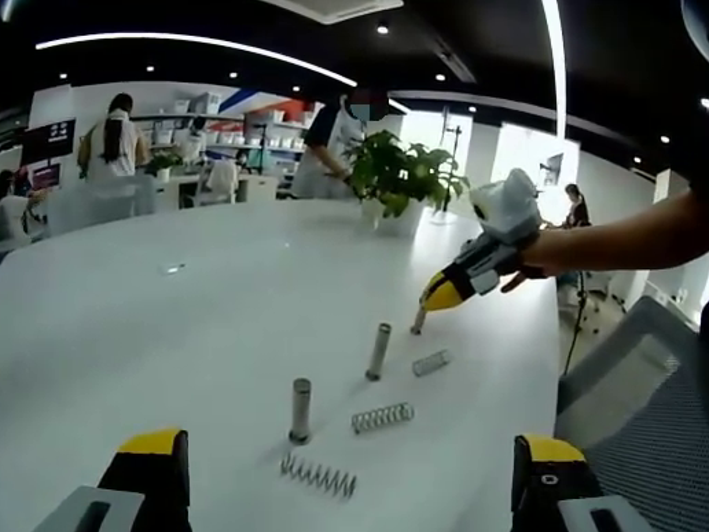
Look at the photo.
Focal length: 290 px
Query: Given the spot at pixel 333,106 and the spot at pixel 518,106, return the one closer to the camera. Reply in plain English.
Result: Pretty sure it's the spot at pixel 333,106.
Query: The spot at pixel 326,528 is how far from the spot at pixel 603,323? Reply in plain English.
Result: 3.97 meters
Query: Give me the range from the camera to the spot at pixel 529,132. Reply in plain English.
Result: I'd estimate 3.74 meters.
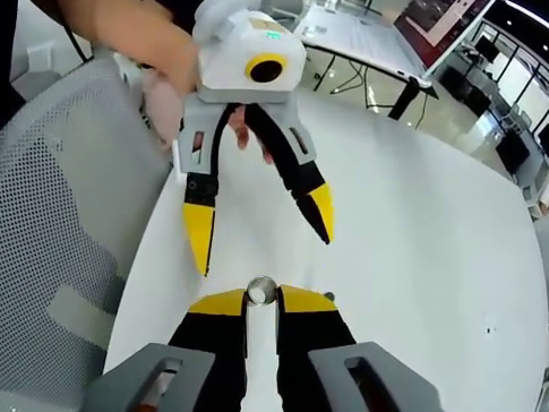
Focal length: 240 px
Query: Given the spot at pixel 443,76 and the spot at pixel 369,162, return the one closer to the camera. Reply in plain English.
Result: Pretty sure it's the spot at pixel 369,162.
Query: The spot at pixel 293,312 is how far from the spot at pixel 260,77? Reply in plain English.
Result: 0.14 meters
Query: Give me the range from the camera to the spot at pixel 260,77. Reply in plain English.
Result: I'd estimate 0.15 meters.
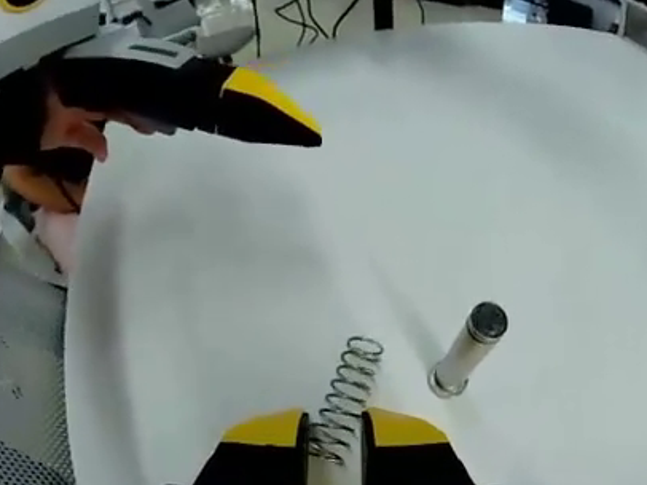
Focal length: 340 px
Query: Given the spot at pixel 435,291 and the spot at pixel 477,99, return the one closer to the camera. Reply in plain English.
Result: Pretty sure it's the spot at pixel 435,291.
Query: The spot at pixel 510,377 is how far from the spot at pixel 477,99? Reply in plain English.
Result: 0.25 meters
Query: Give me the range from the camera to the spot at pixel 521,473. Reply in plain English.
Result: I'd estimate 0.09 meters.
